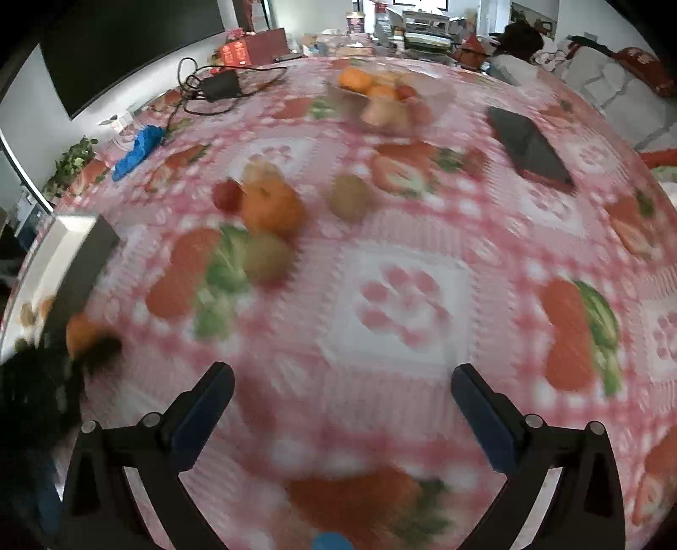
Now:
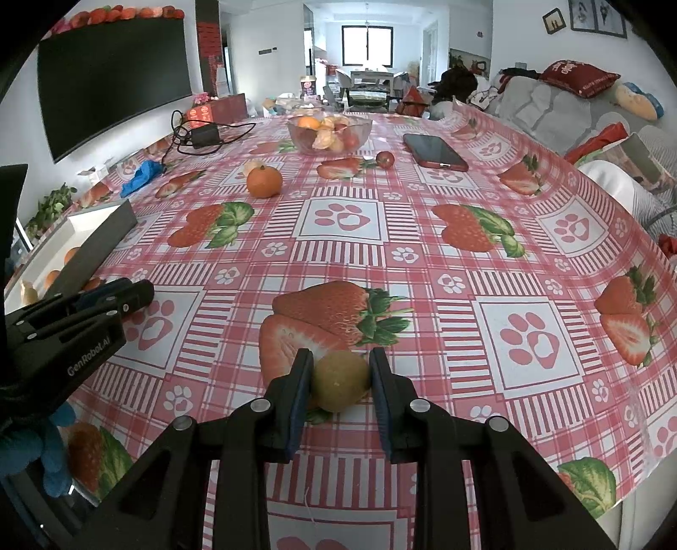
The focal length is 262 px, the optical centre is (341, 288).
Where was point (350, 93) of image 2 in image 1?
[406, 35]
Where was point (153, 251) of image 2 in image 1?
[131, 316]
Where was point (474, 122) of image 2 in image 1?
[569, 106]
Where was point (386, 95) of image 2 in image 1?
[449, 42]
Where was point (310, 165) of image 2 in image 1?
[357, 151]
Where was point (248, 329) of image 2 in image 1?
[258, 511]
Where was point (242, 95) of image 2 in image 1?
[282, 30]
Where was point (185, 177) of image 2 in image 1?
[183, 157]
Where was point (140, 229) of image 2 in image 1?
[119, 256]
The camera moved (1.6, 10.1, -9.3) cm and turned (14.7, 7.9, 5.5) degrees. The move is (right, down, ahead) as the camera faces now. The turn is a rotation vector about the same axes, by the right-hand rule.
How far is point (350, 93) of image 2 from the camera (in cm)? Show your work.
Match in image 1: (406, 35)
Lens distortion: too large to triangulate
Depth by eye ≈ 86.8 cm
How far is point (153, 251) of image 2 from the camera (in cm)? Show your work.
Match in image 1: (131, 316)
Lens distortion: too large to triangulate
Depth by eye ≈ 20.1 cm
